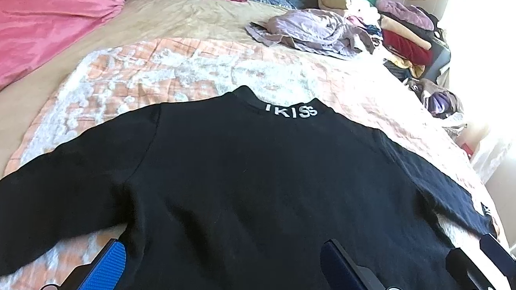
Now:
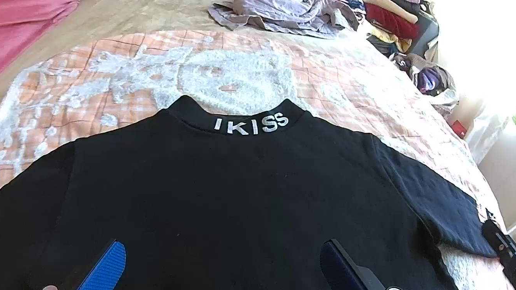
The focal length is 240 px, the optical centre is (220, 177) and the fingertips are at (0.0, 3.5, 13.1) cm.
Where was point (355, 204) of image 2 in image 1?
[366, 171]
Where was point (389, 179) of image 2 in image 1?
[392, 160]
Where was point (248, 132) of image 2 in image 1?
[289, 115]
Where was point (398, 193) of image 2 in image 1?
[399, 170]
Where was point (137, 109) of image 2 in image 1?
[203, 93]
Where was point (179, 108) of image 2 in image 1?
[241, 92]
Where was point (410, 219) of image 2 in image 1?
[410, 188]
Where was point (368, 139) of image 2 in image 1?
[377, 132]
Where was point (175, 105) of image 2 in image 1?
[237, 90]
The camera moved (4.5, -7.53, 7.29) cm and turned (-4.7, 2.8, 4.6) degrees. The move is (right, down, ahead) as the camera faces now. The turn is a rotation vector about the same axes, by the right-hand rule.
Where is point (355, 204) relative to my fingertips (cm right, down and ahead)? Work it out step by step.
In image 1: (366, 171)
Lens distortion: too large to triangulate
Depth by eye ≈ 21.2 cm
Right of the camera ≈ 13.5 cm
Down from the camera ≈ 2.7 cm
Offset = (right, down, depth) - fingertips = (13.5, 2.7, 21.2) - (0.0, 3.5, 13.1) = (13.5, -0.8, 8.1) cm
Between the fingers? no
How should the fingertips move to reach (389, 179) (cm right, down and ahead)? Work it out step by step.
In image 1: (392, 160)
Lens distortion: too large to triangulate
Depth by eye ≈ 23.6 cm
Right of the camera ≈ 20.3 cm
Down from the camera ≈ 0.2 cm
Offset = (right, down, depth) - fingertips = (20.3, 0.2, 23.6) - (0.0, 3.5, 13.1) = (20.3, -3.3, 10.5) cm
Between the fingers? no
